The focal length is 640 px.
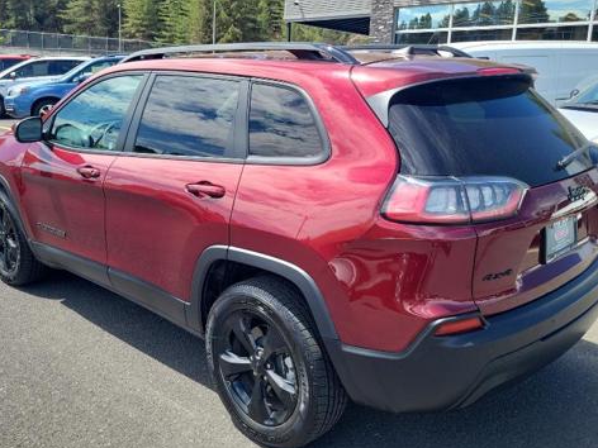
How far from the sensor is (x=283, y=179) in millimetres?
2639

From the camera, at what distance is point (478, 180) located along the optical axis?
2342 millimetres

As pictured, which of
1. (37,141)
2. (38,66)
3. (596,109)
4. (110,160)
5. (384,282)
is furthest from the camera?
(38,66)

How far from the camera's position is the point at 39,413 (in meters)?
3.09

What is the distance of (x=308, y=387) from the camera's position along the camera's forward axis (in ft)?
8.52

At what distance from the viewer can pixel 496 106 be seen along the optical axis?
273cm

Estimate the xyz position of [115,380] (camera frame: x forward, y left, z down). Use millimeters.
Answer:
(3423, 987, 844)

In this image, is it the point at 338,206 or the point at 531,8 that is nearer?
the point at 338,206

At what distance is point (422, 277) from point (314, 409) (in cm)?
75

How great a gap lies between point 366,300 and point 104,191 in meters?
1.80

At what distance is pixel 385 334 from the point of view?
2353 millimetres

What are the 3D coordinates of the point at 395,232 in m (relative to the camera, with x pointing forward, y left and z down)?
(2.29, -0.35, 0.03)

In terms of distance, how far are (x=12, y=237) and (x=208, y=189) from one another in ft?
8.06

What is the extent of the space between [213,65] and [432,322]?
1708 mm

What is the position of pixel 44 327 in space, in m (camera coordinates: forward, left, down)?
(4.06, 1.63, 0.66)

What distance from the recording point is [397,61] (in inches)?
110

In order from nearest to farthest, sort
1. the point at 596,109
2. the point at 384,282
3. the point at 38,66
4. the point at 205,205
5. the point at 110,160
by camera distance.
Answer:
the point at 384,282, the point at 205,205, the point at 110,160, the point at 596,109, the point at 38,66

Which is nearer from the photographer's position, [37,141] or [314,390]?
[314,390]

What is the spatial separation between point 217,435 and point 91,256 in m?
1.41

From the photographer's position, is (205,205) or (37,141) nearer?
(205,205)

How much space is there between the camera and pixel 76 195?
3.75m

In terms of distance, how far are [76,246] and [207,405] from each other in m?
1.36

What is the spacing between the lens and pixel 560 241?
8.88 ft
